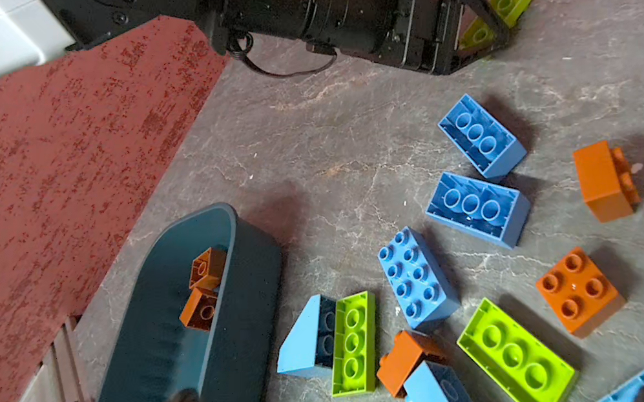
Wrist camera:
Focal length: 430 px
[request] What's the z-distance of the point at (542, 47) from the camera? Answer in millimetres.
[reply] 301 millimetres
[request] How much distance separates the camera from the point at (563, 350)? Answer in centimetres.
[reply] 22.3 centimetres
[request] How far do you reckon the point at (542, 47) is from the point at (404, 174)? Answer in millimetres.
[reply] 145 millimetres
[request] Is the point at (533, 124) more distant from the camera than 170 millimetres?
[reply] Yes
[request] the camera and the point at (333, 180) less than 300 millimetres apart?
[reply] No
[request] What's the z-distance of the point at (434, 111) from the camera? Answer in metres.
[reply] 0.361 metres
